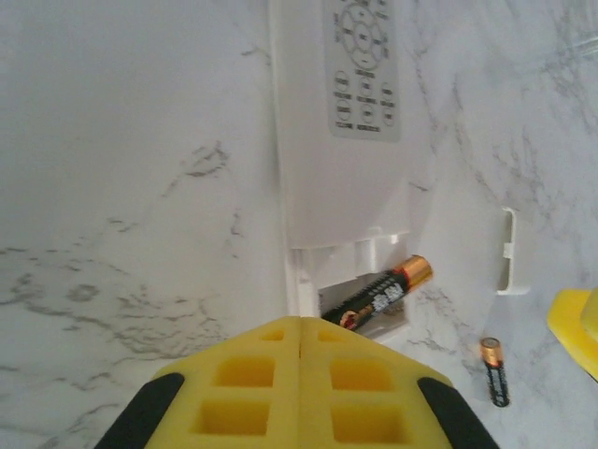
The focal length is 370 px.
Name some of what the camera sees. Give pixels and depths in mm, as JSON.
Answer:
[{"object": "remote", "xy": [341, 187], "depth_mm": 112}, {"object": "bench", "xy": [121, 187], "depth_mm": 86}]

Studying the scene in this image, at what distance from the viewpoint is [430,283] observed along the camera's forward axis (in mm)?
176

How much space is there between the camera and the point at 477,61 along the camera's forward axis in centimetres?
21.0

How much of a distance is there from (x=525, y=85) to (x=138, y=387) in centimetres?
30.0

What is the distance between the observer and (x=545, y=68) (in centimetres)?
28.9

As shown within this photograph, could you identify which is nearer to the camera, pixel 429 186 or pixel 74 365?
pixel 74 365

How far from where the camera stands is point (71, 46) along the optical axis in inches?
3.13

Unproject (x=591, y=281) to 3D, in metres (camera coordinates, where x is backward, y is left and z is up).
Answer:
(-0.392, -0.319, -0.063)

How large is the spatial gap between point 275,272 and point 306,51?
0.217ft

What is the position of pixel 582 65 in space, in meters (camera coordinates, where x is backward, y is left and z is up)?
(-0.365, -0.287, 0.159)

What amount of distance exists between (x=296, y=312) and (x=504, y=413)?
20.2 centimetres

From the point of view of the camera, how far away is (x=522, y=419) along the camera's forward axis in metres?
0.258

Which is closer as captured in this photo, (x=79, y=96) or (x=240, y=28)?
(x=79, y=96)

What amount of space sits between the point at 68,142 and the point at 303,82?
61 millimetres

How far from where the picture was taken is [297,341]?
7.6 cm

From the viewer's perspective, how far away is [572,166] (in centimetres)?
34.2

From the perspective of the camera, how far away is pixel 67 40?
0.260ft

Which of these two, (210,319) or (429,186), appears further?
(429,186)
